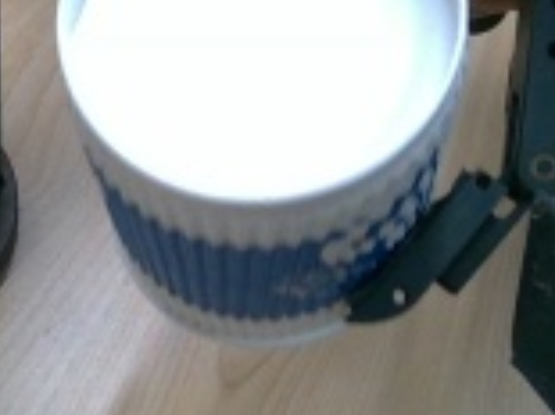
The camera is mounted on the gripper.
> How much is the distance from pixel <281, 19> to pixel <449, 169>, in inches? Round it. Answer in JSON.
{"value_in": 9}
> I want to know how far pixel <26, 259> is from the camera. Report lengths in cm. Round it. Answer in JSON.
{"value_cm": 26}
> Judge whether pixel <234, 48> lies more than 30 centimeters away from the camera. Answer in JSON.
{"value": false}
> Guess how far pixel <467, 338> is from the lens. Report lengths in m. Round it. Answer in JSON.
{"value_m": 0.28}
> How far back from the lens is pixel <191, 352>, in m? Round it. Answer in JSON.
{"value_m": 0.25}
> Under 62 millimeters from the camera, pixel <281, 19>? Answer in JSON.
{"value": false}
